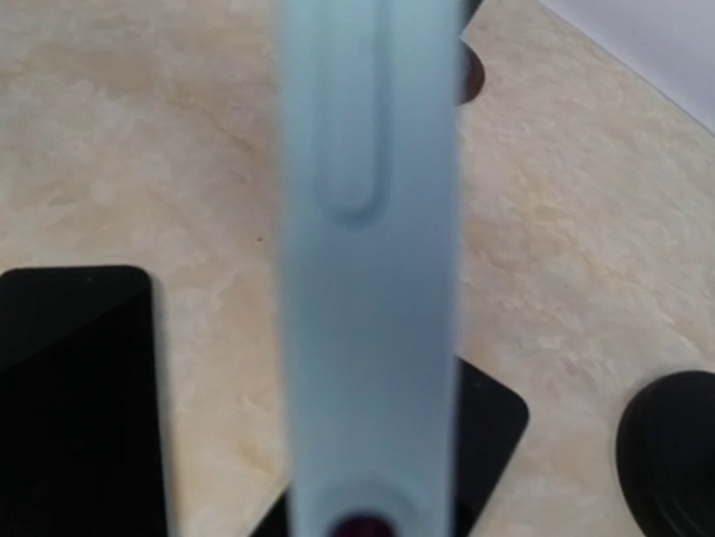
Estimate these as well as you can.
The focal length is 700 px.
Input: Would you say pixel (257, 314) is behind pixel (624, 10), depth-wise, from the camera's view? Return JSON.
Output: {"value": false}
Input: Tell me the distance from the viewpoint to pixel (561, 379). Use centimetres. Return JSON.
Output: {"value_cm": 33.4}
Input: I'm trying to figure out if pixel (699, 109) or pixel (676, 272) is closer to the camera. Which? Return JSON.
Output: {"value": "pixel (676, 272)"}
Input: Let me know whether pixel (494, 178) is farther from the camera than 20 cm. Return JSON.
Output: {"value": true}
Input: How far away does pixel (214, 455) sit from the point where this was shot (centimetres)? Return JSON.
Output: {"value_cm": 26.9}
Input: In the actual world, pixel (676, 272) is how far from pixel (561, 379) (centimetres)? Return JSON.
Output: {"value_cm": 13.0}
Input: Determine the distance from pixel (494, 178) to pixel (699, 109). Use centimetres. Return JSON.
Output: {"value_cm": 27.0}
